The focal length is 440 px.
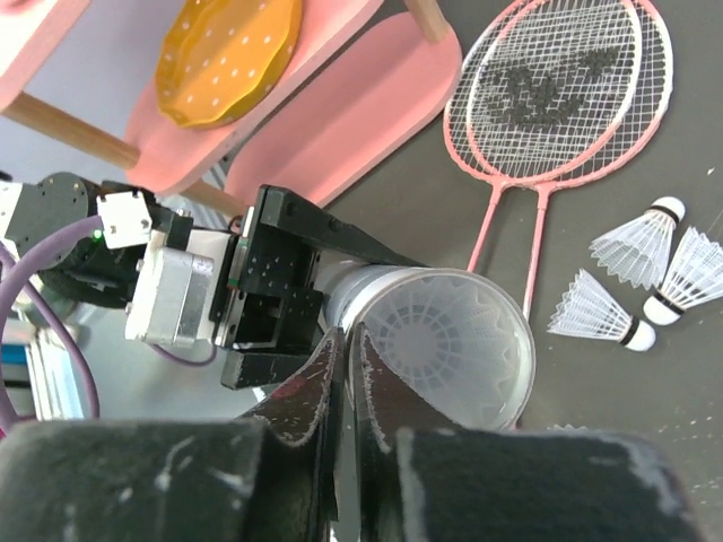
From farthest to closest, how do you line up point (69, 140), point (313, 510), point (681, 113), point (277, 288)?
1. point (69, 140)
2. point (681, 113)
3. point (277, 288)
4. point (313, 510)

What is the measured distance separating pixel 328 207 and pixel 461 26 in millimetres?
285

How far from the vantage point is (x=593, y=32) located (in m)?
0.463

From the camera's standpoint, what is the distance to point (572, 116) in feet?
1.482

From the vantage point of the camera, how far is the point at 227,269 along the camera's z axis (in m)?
0.244

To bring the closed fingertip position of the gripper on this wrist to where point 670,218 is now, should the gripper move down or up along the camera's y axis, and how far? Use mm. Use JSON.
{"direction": "up", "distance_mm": 69}

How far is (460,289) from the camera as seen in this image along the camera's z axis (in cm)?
17.1

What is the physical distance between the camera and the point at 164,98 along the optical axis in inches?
18.60

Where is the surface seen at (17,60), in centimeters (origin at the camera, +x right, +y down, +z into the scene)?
(-24.2, -15.1, 30.8)

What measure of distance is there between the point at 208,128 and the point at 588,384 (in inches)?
17.35

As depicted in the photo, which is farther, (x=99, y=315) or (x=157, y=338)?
(x=99, y=315)

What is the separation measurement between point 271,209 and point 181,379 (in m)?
0.518

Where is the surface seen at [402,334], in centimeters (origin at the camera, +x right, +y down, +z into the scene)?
(1.7, 2.5, 18.4)

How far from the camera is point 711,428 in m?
0.351

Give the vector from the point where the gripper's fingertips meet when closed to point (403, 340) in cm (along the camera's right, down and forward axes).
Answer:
(2.1, 0.7, 3.5)

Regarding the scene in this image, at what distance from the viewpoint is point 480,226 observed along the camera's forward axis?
486 millimetres

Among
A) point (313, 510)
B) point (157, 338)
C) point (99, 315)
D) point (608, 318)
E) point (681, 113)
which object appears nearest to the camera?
point (313, 510)

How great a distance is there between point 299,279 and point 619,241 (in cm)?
27.0

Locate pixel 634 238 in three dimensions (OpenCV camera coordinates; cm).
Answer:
(22.7, -3.0, 36.5)

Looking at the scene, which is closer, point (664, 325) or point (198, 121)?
point (664, 325)

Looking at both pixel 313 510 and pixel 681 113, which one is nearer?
pixel 313 510

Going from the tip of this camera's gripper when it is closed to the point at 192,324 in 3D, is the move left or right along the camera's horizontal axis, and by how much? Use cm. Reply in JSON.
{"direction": "left", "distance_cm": 7.1}

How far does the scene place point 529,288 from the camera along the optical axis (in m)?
0.436

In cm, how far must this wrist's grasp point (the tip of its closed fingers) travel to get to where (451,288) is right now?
4.7

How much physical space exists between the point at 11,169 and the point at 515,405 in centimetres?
78.4

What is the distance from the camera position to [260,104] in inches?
16.49

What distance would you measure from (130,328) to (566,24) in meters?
0.529
